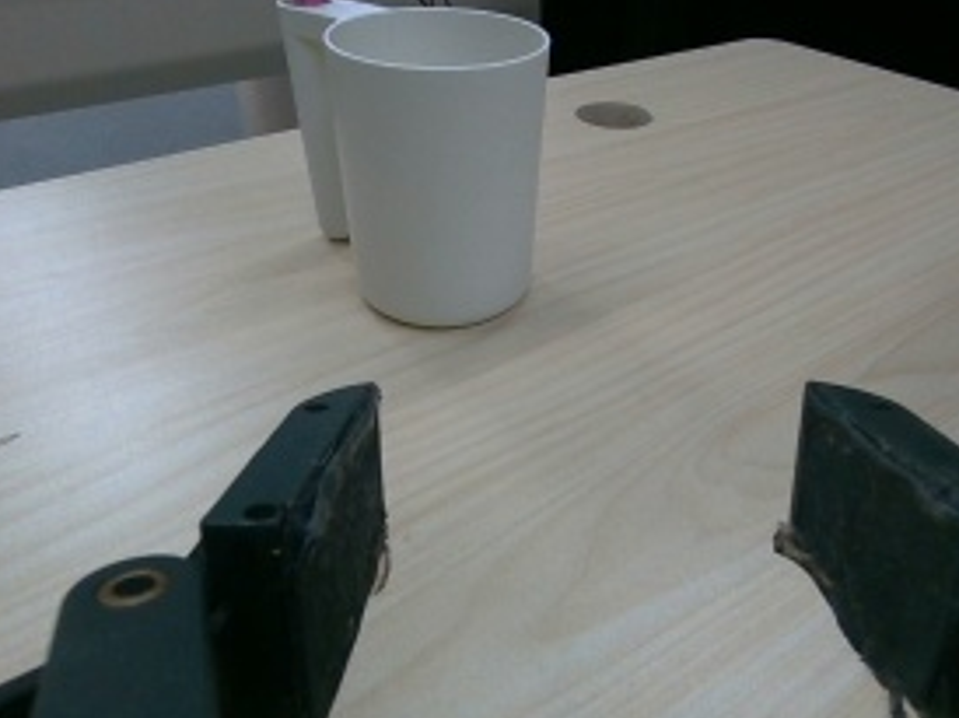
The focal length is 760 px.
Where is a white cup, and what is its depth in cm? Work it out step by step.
Position in the image: (439, 162)
Edges: (341, 168), (537, 168)
Apparent span = 537 − 341 = 196 px
Real span ≈ 6.7 cm
Distance from the camera = focal length × real span / apparent span = 760 × 6.7 / 196 = 26.0 cm
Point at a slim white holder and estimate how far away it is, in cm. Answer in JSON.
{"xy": [309, 103], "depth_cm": 29.6}
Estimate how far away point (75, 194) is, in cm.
37.2
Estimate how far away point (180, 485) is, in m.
0.220
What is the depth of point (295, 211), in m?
0.363
